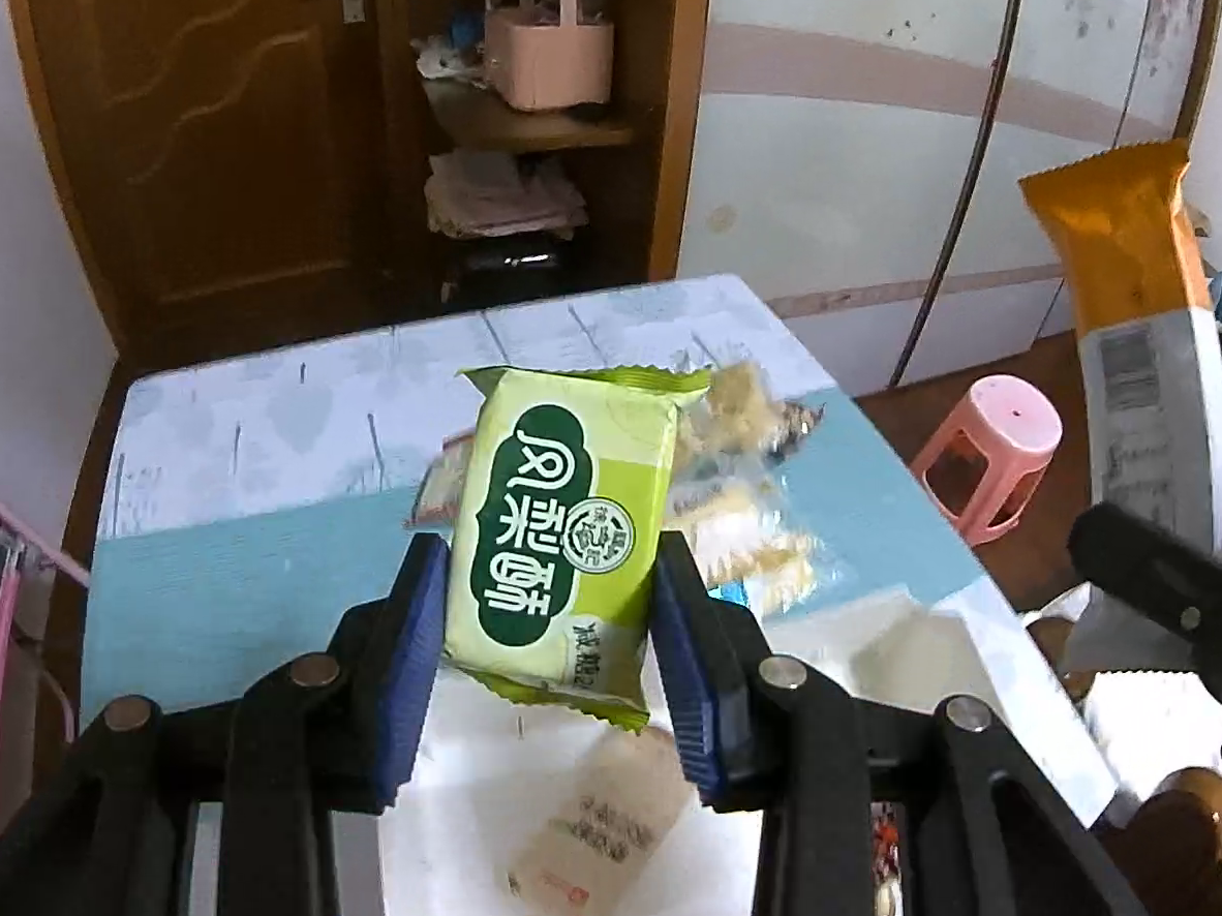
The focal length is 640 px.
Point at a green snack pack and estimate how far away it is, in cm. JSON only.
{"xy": [558, 540], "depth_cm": 11.1}
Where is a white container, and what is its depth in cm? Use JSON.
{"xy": [884, 643], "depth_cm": 33.2}
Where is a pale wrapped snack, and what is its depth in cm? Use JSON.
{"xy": [615, 819], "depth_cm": 27.1}
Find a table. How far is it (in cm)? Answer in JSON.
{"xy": [253, 602], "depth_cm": 37.7}
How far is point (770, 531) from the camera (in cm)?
39.4
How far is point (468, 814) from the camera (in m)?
0.28
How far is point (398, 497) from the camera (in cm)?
44.6
